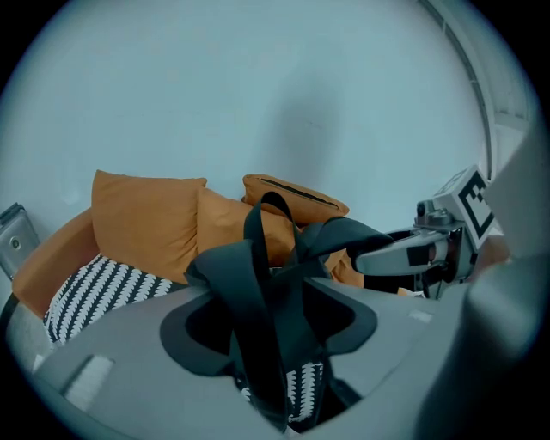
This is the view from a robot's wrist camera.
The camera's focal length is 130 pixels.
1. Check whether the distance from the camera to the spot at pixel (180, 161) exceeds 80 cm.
No
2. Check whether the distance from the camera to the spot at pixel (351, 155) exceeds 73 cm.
No
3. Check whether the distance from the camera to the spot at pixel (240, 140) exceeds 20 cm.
Yes
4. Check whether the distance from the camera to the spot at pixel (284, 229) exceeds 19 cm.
Yes
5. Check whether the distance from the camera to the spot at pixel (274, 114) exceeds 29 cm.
Yes
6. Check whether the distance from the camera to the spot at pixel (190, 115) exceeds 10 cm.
Yes
